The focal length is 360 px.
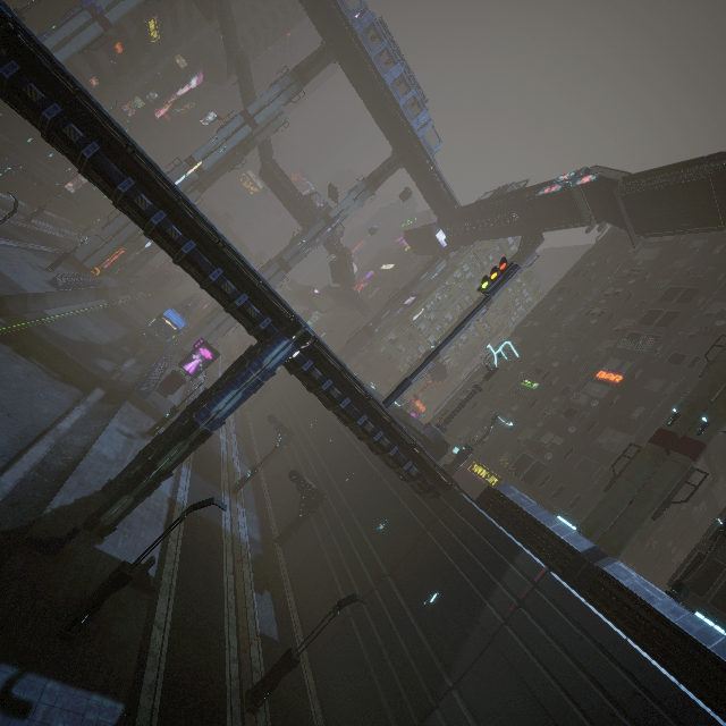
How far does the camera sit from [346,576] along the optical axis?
21312 mm

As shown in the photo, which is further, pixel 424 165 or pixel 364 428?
pixel 424 165

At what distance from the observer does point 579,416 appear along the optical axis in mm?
30375

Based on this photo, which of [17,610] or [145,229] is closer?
[17,610]

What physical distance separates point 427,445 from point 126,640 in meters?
18.8

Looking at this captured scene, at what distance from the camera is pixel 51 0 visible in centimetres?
4462

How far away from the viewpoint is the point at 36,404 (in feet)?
66.2

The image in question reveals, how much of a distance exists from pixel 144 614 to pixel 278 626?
822 cm

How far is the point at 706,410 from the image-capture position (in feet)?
63.7

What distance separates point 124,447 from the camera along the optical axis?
2136 centimetres

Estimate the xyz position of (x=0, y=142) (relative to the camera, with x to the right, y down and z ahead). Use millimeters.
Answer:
(-36505, -22223, 36562)

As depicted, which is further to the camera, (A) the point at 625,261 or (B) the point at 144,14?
(B) the point at 144,14

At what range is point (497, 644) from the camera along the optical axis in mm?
14281

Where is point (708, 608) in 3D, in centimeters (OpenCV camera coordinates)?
(1726, 1227, 1814)

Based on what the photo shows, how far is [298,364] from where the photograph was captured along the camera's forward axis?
16562 millimetres

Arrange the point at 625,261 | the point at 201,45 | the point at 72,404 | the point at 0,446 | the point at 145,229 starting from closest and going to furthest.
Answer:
the point at 145,229 < the point at 0,446 < the point at 72,404 < the point at 625,261 < the point at 201,45

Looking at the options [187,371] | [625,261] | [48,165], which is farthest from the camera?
[48,165]

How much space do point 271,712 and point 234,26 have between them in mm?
75014

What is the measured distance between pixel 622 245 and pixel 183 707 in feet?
179

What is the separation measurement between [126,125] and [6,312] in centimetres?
7496

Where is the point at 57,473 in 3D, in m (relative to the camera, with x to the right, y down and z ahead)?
(-14.04, 5.08, 16.67)

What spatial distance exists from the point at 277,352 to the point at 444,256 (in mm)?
50405

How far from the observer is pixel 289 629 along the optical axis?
65.6 feet
